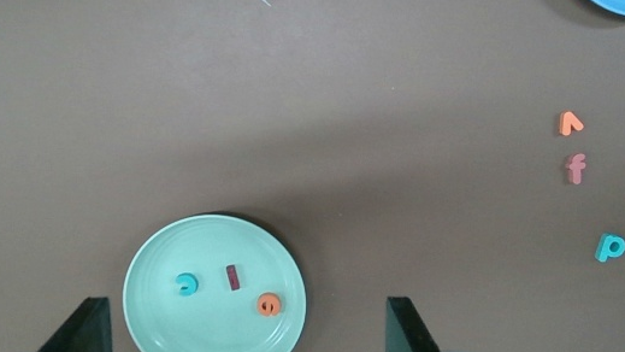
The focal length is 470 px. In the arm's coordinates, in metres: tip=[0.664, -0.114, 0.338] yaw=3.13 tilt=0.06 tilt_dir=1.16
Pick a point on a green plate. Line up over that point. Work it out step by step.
Green plate: pixel (210, 336)
Spot straight below the gripper: (278, 141)
Error right in the image ≈ -0.079 m
Error up in the image ≈ -0.219 m
Image right, in the arm's axes = (cos(yaw), sin(yaw)) = (cos(3.13), sin(3.13)) = (-1.000, 0.012)
Image up, in the arm's axes = (-sin(yaw), cos(yaw)) = (-0.012, -1.000)
Move = error right * image right + error up * image up = -0.079 * (-1.000, 0.012) + (-0.219) * (-0.012, -1.000) = (0.082, 0.218) m
Goal = tip + move = (0.664, -0.114) + (0.082, 0.218) = (0.746, 0.104) m
Distance to move = sqrt(0.082^2 + 0.218^2) = 0.233 m
Lined up to begin with (within 0.02 m)? 0.233 >= 0.02, so no
